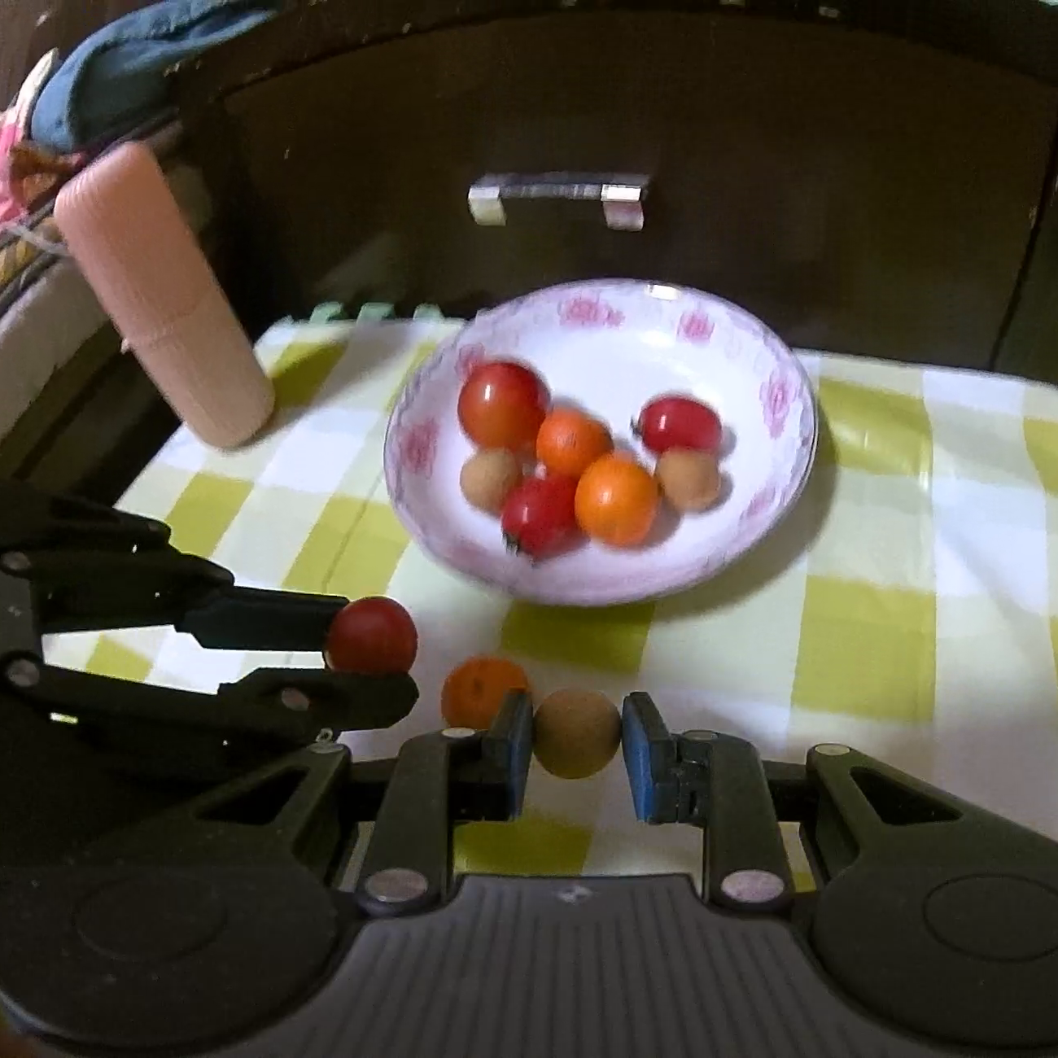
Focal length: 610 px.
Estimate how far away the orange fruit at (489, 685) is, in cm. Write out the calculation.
Physical span ≈ 3.3 cm
Edges: (442, 717), (519, 666)
Apparent span = √((519 - 442)² + (717 - 666)²) = 92 px
Distance = focal length × physical span / apparent span = 610 × 3.3 / 92 = 21.9 cm
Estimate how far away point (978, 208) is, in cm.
18.8
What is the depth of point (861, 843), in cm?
6.1
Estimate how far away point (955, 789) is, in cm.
17.4
